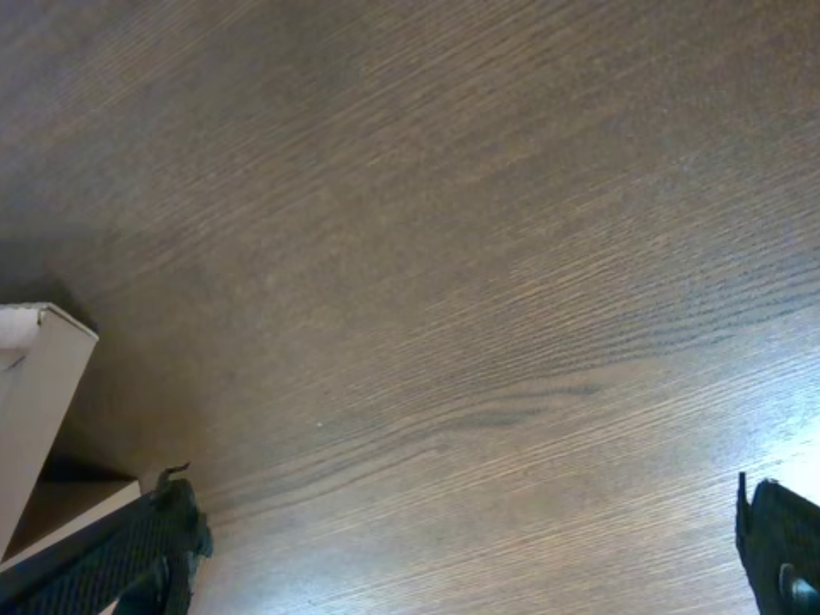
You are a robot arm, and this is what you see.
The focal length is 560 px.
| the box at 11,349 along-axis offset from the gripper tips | 0.23 metres. |
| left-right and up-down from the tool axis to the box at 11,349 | 0.29 metres left, 0.10 metres down. |
